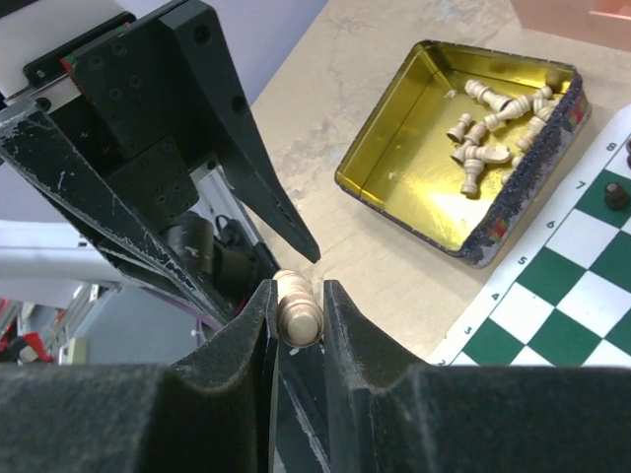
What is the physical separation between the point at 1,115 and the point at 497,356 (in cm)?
35.4

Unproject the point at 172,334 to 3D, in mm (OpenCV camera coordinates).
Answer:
(-217, 149, 640)

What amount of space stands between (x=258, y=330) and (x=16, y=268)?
16.96 inches

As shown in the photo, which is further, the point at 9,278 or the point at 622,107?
the point at 9,278

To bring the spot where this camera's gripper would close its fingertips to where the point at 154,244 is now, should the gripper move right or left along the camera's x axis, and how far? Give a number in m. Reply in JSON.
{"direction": "left", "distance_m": 0.063}

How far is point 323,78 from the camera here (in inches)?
23.74

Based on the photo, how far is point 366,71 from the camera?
550 mm

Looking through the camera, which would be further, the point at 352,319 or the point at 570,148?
the point at 570,148

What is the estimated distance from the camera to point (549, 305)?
33.2cm

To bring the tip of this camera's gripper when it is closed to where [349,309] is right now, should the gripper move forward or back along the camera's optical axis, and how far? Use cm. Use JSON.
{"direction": "back", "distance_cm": 3.8}

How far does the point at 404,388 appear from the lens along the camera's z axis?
3.8 centimetres

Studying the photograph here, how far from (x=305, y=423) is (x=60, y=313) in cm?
77.0

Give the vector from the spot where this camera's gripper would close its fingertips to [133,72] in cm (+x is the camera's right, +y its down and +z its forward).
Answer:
(-7.0, -8.5, 2.5)

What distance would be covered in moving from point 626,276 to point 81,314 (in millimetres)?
905

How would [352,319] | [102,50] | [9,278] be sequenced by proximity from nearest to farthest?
[352,319] → [102,50] → [9,278]

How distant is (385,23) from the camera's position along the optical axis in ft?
1.819

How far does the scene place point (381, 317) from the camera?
16.80 inches

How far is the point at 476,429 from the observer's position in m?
0.031

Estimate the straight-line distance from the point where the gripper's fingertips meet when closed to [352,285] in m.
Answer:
0.318

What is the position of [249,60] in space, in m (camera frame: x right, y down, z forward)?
(-0.104, -0.279, 0.680)

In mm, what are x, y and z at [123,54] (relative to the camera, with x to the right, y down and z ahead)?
(-76, -72, 167)

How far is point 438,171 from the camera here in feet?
1.407

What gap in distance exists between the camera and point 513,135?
0.391 metres

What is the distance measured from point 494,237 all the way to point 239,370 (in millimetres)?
327

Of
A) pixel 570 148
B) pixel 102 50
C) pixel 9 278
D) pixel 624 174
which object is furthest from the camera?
pixel 9 278

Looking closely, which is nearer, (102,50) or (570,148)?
(102,50)

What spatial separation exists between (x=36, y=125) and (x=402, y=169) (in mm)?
365
